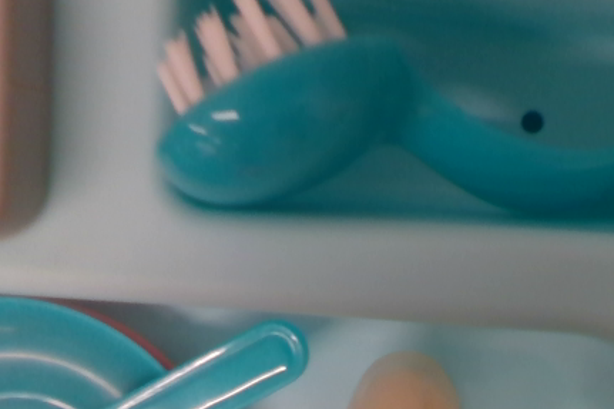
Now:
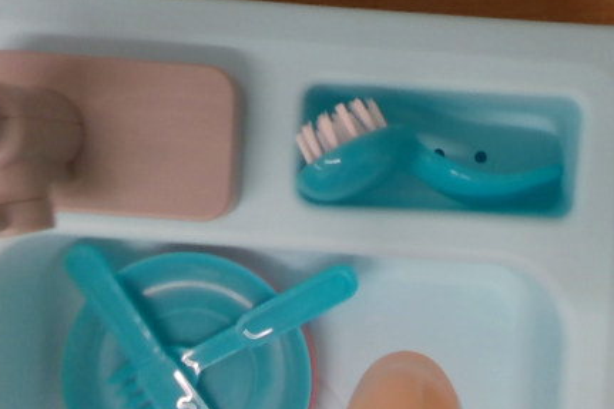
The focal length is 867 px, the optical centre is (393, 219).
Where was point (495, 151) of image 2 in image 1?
[559, 111]
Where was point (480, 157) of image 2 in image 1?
[532, 122]
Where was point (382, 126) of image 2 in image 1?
[336, 37]
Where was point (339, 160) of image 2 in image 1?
[241, 111]
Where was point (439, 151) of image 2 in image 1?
[454, 106]
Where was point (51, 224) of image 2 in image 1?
out of view
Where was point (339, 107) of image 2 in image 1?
out of view
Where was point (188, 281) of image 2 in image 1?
[10, 347]
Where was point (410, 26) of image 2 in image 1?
out of view
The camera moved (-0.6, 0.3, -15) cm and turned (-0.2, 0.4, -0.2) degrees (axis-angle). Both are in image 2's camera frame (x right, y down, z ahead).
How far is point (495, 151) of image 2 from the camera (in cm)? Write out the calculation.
Match in image 1: (559, 111)
Lens distortion: small
Corrected for the turn = (559, 111) rotated by (0.2, -0.4, 0.2) degrees = (553, 109)
Shift in x = 553 - 495 = 58 px
Pixels from centre = 553 - 393 = 160 px
Depth = (focal length * move right - pixels from centre * move ahead) / shift = (867 * (-0.6) - 160 * (-15)) / 58 = (-520.2 - (-2400)) / 58 = 1879.8 / 58 = 32.4 cm
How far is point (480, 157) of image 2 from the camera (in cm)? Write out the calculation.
Match in image 1: (532, 122)
Lens distortion: small
Corrected for the turn = (532, 122) rotated by (0.2, -0.4, 0.2) degrees = (526, 120)
Shift in x = 526 - 480 = 46 px
Pixels from centre = 526 - 393 = 133 px
Depth = (focal length * move right - pixels from centre * move ahead) / shift = (867 * (-0.6) - 133 * (-15)) / 46 = (-520.2 - (-1995)) / 46 = 1474.8 / 46 = 32.1 cm
